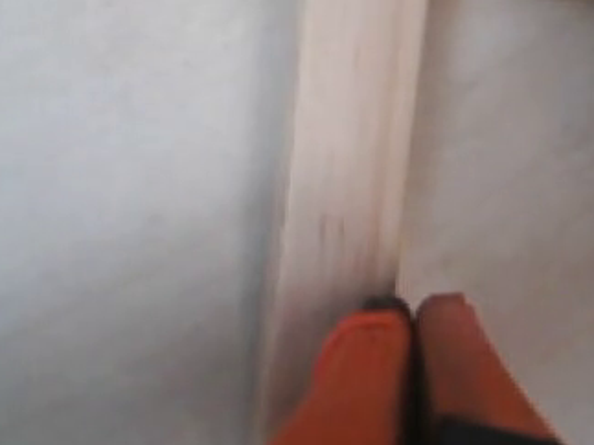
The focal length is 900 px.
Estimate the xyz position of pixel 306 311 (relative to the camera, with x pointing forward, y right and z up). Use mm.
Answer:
(121, 1, -12)

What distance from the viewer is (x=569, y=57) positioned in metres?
0.145

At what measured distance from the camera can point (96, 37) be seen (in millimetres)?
125

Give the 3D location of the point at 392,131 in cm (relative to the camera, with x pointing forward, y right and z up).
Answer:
(12.2, 1.3, 1.2)

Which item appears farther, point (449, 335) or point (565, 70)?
point (565, 70)

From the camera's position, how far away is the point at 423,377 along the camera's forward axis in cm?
10.0

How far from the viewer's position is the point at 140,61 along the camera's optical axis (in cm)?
12.7

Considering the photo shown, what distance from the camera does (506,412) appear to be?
8.8cm

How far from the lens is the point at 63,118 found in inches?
4.91

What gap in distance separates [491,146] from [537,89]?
0.042 ft

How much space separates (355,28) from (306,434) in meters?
0.057

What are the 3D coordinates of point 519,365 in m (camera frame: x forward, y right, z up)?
(0.145, 0.036, -0.023)

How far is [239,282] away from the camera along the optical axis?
132mm

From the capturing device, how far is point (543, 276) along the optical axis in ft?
0.479

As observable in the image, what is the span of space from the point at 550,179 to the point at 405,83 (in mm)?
37

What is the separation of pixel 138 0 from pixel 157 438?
6.0 cm

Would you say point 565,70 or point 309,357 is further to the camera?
point 565,70

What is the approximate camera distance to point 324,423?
87 millimetres

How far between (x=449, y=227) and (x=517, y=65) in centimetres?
2.9

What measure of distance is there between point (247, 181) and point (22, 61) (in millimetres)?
34
